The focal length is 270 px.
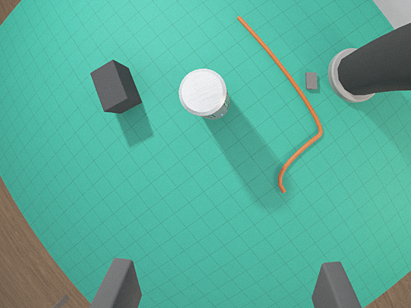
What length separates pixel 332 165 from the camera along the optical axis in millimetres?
406

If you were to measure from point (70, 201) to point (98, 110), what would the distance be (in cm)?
18.2

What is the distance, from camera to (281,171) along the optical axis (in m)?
0.411

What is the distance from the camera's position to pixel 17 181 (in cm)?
48.2

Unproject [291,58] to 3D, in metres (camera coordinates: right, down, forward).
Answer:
(0.136, -0.155, 0.398)

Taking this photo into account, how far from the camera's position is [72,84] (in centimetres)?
44.6

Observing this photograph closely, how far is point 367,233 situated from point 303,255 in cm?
12.6

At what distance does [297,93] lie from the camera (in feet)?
1.320

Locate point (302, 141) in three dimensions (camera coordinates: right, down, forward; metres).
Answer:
(0.153, -0.021, 0.409)

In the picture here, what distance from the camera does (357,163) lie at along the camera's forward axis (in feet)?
1.313

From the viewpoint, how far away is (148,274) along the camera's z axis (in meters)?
0.463

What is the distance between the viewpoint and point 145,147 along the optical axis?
1.441ft

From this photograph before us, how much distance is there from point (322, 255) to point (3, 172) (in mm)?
673

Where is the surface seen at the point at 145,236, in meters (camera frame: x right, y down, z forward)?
(-0.108, 0.146, 0.455)

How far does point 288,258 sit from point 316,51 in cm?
35.6

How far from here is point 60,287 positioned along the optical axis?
1.502m
